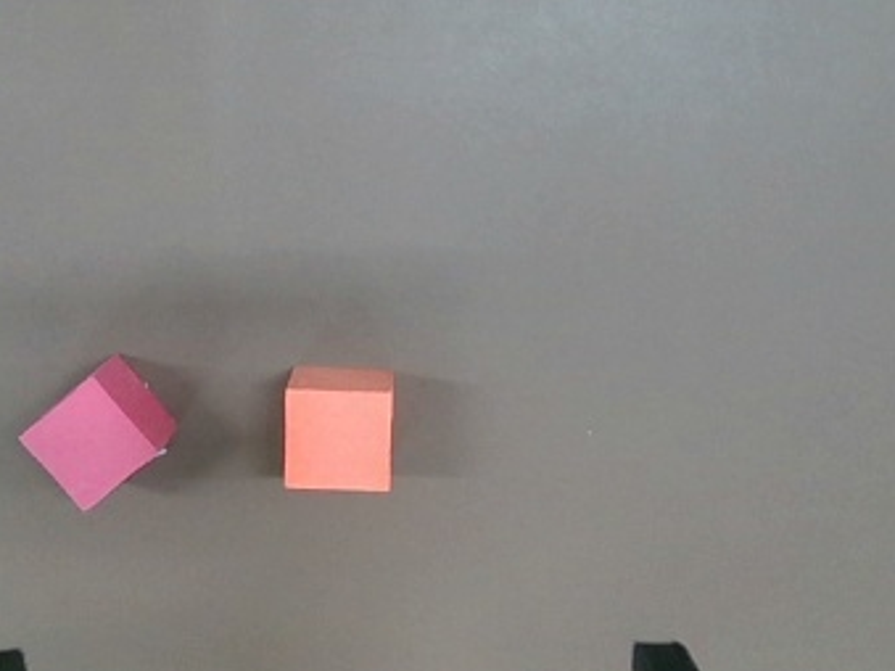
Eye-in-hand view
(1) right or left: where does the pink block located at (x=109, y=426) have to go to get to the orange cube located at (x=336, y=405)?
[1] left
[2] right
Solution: [2] right
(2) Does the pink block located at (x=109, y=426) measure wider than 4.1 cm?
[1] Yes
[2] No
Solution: [1] Yes
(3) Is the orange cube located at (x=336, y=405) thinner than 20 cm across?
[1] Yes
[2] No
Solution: [1] Yes
